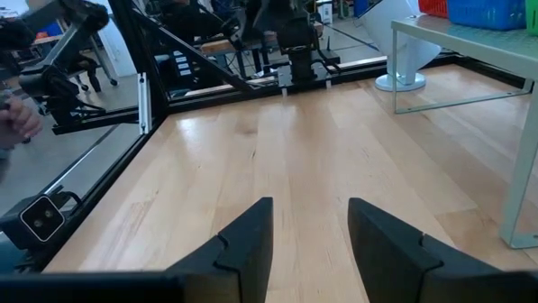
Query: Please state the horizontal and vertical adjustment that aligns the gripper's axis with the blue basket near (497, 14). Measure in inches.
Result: right 7.1 and up 3.5
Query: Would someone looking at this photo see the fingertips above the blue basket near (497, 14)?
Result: no
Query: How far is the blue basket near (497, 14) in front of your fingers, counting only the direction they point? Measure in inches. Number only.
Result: 7.8
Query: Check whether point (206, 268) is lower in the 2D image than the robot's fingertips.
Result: yes
